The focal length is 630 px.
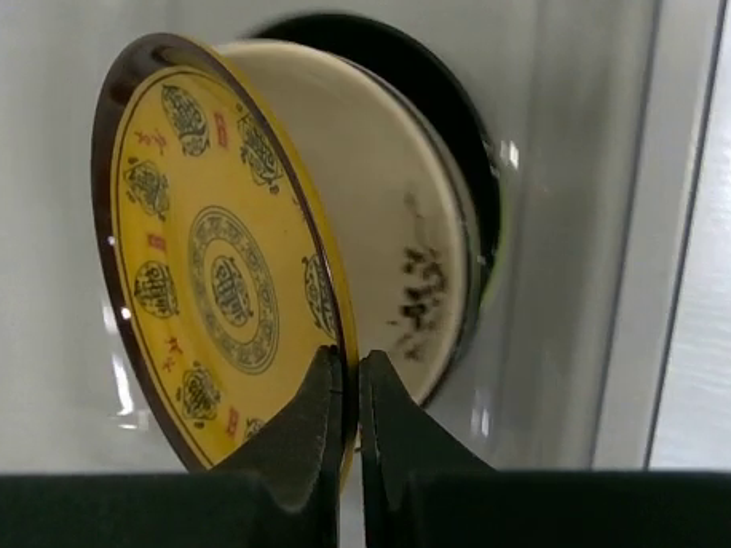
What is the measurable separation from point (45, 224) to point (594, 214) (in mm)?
317

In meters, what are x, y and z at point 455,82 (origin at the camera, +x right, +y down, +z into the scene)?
(0.034, -0.071, 0.233)

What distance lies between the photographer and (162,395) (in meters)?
0.220

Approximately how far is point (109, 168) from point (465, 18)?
0.150 metres

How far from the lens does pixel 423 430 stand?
9.3cm

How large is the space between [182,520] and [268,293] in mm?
147

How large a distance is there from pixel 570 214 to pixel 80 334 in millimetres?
297

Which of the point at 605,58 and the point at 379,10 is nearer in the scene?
the point at 605,58

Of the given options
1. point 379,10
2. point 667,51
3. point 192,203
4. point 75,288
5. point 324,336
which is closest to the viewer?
point 324,336

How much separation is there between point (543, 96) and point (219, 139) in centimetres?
13.4

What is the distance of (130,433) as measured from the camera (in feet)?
1.246

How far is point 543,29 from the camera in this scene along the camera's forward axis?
0.791 feet

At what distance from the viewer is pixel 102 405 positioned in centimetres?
38.7

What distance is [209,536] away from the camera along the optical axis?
32mm

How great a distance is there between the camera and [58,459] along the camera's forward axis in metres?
0.415

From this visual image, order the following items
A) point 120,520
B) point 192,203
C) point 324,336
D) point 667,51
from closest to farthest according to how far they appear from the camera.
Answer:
1. point 120,520
2. point 324,336
3. point 192,203
4. point 667,51

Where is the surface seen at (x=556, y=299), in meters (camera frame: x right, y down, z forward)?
(0.078, 0.010, 0.256)

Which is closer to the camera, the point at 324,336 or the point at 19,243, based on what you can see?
the point at 324,336

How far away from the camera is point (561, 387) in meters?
0.262

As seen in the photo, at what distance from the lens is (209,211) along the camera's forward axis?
0.626 ft

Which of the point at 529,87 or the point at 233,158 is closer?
the point at 233,158

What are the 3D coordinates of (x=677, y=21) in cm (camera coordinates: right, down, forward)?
(11.1, -9.0, 22.2)

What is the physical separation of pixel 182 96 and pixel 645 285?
0.180 metres
